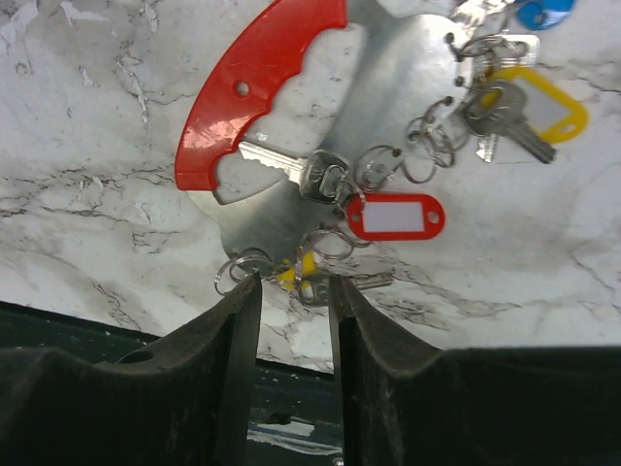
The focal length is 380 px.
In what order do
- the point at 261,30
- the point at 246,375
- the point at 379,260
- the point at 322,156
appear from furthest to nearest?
the point at 379,260
the point at 322,156
the point at 261,30
the point at 246,375

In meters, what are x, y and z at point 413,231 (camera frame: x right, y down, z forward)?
(0.049, -0.002, 0.184)

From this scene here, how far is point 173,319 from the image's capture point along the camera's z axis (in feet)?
0.776

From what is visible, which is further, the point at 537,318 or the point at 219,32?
the point at 537,318

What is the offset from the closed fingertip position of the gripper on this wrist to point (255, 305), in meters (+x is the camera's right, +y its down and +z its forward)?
(-0.012, 0.005, -0.025)

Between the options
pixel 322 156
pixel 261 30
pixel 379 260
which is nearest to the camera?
pixel 261 30

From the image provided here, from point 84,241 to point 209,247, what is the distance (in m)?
0.072

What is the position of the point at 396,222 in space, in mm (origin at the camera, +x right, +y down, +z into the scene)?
(40, -6, 183)

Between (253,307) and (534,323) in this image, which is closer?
(253,307)

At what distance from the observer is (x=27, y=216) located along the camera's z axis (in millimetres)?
210

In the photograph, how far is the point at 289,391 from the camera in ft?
0.851

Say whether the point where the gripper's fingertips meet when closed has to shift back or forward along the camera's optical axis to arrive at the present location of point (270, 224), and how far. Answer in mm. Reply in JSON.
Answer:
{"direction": "forward", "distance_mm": 51}

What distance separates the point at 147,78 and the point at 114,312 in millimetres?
145

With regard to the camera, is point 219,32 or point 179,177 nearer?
point 219,32

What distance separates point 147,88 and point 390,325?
5.99 inches

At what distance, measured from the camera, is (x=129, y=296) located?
0.757ft

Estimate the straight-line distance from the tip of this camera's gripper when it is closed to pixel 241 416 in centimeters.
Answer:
5.9

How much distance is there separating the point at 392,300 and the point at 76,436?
195 mm

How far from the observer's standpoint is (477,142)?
6.84 inches

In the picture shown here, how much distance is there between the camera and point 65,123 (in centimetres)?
18.3

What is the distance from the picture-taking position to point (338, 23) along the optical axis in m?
0.153

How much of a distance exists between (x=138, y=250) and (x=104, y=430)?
191 millimetres

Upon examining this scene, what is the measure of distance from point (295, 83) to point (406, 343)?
0.128m

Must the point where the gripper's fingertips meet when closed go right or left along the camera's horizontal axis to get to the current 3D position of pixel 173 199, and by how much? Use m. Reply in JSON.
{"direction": "left", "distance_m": 0.065}

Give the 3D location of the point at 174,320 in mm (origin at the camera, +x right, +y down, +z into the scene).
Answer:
(-86, 54, 237)

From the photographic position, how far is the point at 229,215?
20.0 centimetres

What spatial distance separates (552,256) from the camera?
197mm
